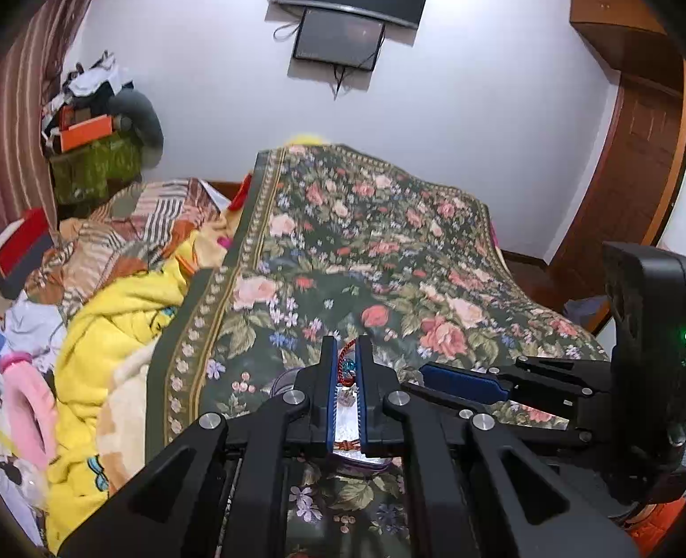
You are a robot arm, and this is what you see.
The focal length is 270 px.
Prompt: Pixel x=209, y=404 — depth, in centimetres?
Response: 17.7 centimetres.

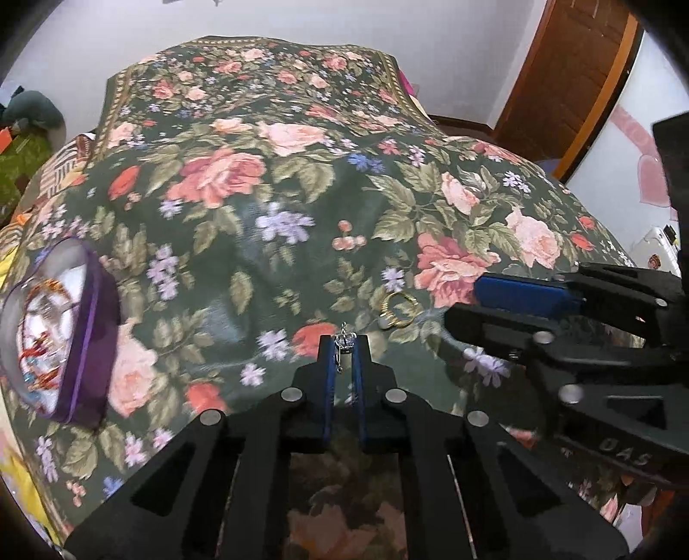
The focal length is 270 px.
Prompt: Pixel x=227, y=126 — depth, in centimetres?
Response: 16.9 centimetres.

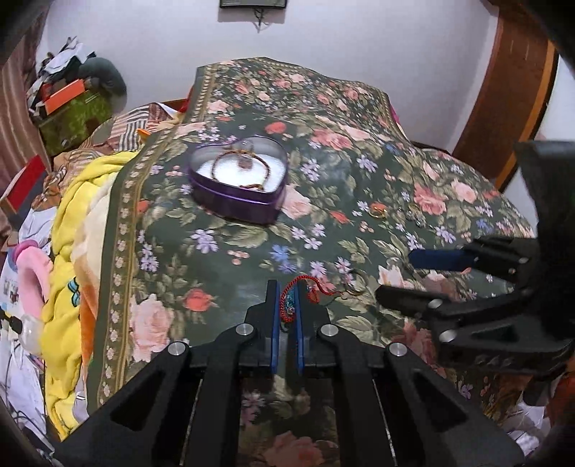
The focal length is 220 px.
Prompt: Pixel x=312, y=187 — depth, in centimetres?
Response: 23.6 centimetres.

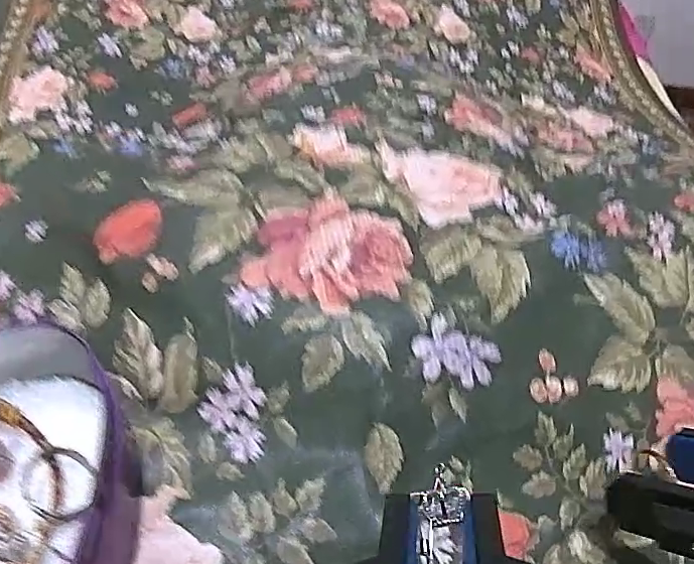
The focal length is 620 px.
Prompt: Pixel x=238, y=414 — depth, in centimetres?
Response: 19.0 centimetres.

